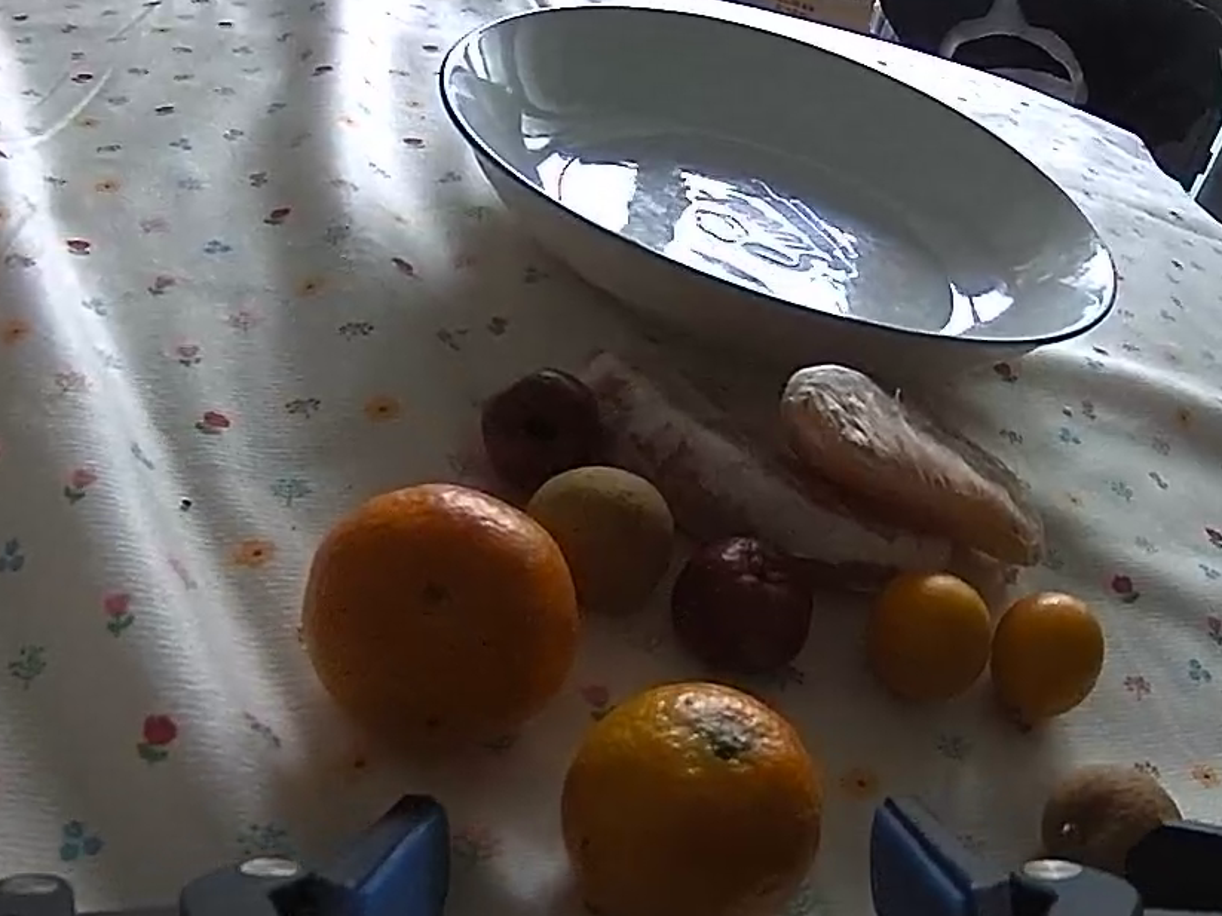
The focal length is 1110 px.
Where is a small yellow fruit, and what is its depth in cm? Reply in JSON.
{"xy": [930, 627], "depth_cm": 20.4}
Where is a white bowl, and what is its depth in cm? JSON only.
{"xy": [749, 184], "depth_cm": 35.1}
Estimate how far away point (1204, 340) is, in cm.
38.3
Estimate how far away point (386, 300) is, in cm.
25.4
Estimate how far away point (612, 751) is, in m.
0.156
